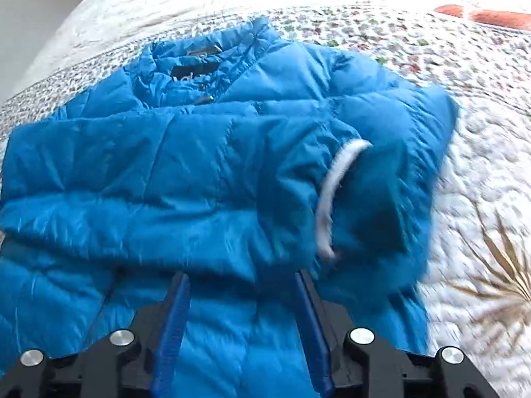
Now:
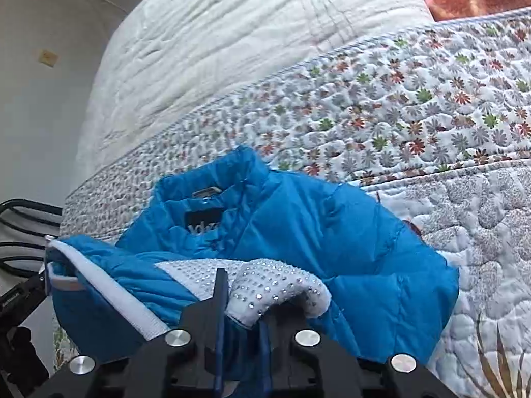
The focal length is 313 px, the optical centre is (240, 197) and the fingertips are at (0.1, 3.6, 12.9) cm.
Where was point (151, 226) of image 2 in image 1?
[129, 75]
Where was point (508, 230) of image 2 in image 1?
[492, 135]
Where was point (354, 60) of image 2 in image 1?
[366, 11]
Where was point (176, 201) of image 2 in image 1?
[166, 58]
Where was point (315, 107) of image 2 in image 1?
[324, 31]
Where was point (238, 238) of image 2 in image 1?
[237, 76]
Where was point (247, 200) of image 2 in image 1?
[254, 50]
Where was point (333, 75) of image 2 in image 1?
[346, 16]
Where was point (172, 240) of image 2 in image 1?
[152, 83]
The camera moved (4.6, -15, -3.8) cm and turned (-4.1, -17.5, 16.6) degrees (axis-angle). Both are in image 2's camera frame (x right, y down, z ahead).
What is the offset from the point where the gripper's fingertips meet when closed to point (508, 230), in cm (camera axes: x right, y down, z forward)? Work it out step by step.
Match in image 1: (492, 135)
Lens distortion: too large to triangulate
Estimated depth ≈ 15.6 cm
Right of the camera ≈ 18.5 cm
Down from the camera ≈ 2.2 cm
Offset = (right, down, depth) − fingertips = (18.5, 2.2, 15.6) − (0.1, 3.6, 12.9) = (18.4, -1.4, 2.7) cm
Would closing now pinch that exact spot? no
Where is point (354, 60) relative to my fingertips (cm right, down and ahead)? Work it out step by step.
Match in image 1: (366, 11)
Lens distortion: too large to triangulate
Estimated depth ≈ 27.3 cm
Right of the camera ≈ 11.3 cm
Down from the camera ≈ -13.6 cm
Offset = (right, down, depth) − fingertips = (11.3, -13.6, 27.3) − (0.1, 3.6, 12.9) = (11.2, -17.2, 14.4) cm
Would closing now pinch that exact spot? no
